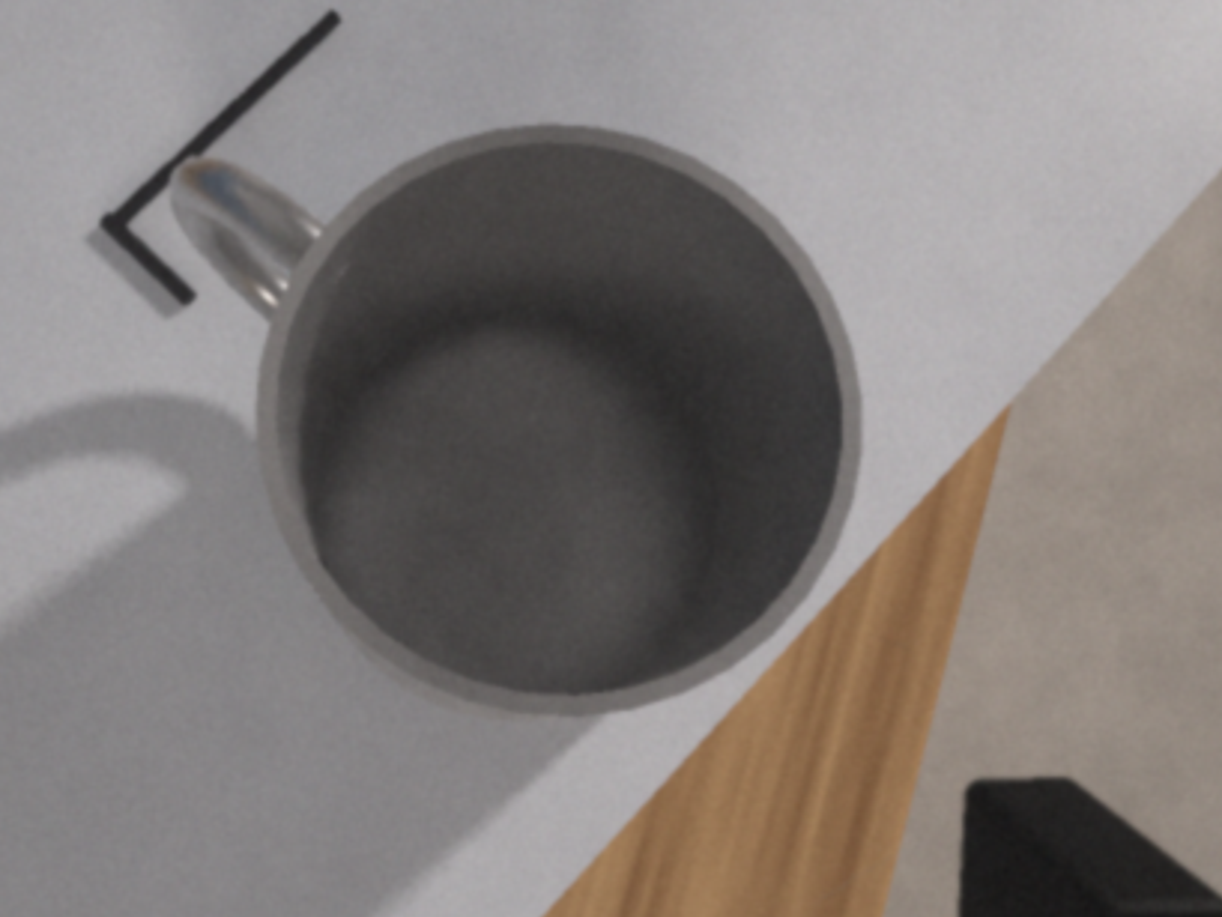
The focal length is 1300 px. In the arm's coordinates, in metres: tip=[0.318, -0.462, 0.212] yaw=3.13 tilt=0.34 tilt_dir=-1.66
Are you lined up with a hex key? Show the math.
Hex key: at (201, 144)
Spot straight below the gripper: (429, 799)
Gap right in the picture ≈ -0.048 m
Gap up in the picture ≈ 0.140 m
Picture right, in the arm's axes = (cos(yaw), sin(yaw)) = (cos(3.13), sin(3.13)) = (-1.000, 0.012)
Picture up, in the arm's axes = (-sin(yaw), cos(yaw)) = (-0.012, -1.000)
Move = gap right * picture right + gap up * picture up = -0.048 * (-1.000, 0.012) + 0.140 * (-0.012, -1.000) = (0.046, -0.141) m
Target = tip + move = (0.318, -0.462) + (0.046, -0.141) = (0.364, -0.603) m
Length of the move = sqrt(0.046^2 + (-0.141)^2) = 0.148 m
Lined up (within 0.02 m)? 0.148 >= 0.02, so no
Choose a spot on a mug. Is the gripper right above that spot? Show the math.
Mug: at (542, 413)
Spot straight below the gripper: (429, 799)
Gap right in the picture ≈ 0.025 m
Gap up in the picture ≈ 0.079 m
Picture right, in the arm's axes = (cos(yaw), sin(yaw)) = (cos(3.13), sin(3.13)) = (-1.000, 0.012)
Picture up, in the arm's axes = (-sin(yaw), cos(yaw)) = (-0.012, -1.000)
Move = gap right * picture right + gap up * picture up = 0.025 * (-1.000, 0.012) + 0.079 * (-0.012, -1.000) = (-0.026, -0.079) m
Target = tip + move = (0.318, -0.462) + (-0.026, -0.079) = (0.292, -0.541) m
Length of the move = sqrt((-0.026)^2 + (-0.079)^2) = 0.083 m
Lined up (within 0.02 m)? 0.083 >= 0.02, so no
